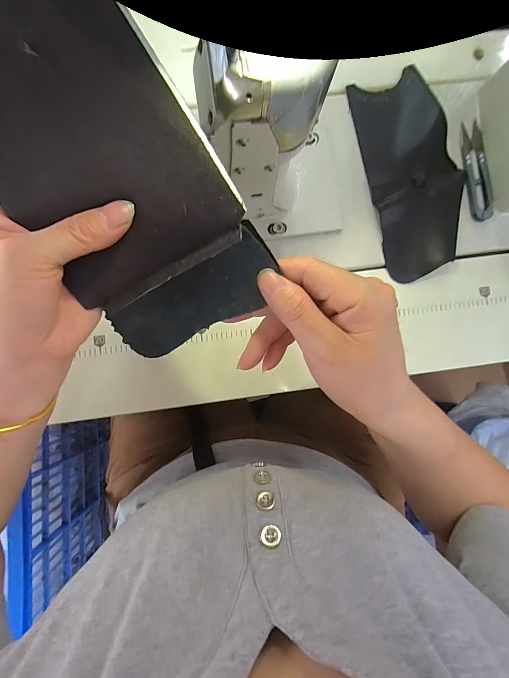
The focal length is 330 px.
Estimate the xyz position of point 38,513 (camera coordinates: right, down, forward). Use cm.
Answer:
(-34.3, 27.9, 51.8)

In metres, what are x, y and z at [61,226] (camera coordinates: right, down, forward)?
(-0.099, -0.058, 0.167)

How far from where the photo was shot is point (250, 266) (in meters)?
0.190

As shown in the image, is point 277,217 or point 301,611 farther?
point 277,217

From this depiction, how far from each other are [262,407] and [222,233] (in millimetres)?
404

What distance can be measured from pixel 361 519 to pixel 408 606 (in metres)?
0.044

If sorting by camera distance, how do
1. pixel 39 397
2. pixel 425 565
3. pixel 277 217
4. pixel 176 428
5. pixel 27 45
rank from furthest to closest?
pixel 176 428
pixel 277 217
pixel 39 397
pixel 425 565
pixel 27 45

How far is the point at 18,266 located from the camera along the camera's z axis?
15.6cm

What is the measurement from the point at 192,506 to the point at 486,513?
8.44 inches

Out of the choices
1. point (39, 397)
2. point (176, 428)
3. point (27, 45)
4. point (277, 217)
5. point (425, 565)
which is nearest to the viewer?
point (27, 45)

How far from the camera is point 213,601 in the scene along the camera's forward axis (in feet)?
0.551

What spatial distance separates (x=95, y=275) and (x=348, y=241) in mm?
246

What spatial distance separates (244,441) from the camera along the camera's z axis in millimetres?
393

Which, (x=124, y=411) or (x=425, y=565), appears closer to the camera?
(x=425, y=565)

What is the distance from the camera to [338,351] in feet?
0.586

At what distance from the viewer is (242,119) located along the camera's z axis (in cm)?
17.3

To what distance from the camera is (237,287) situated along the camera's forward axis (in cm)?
19.8

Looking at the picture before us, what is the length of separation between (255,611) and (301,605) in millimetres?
24

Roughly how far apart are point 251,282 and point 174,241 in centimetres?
5.0

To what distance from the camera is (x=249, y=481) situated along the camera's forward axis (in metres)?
0.227

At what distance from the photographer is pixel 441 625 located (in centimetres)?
15.5

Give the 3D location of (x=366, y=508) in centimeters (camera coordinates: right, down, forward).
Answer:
(7.2, 10.8, 20.8)

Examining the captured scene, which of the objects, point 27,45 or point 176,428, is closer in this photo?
point 27,45
